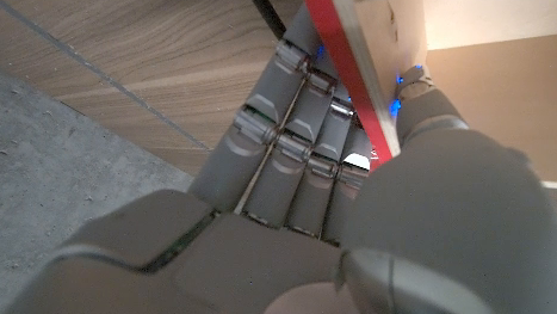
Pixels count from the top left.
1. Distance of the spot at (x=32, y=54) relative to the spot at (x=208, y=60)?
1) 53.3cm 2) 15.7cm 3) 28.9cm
3) 28.9cm
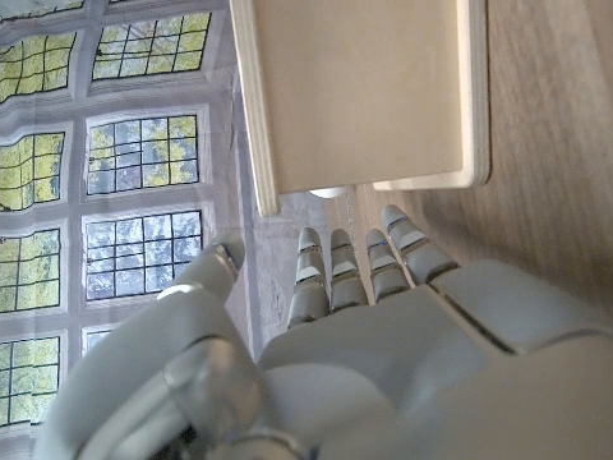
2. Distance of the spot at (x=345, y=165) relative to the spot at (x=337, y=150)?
0.8cm
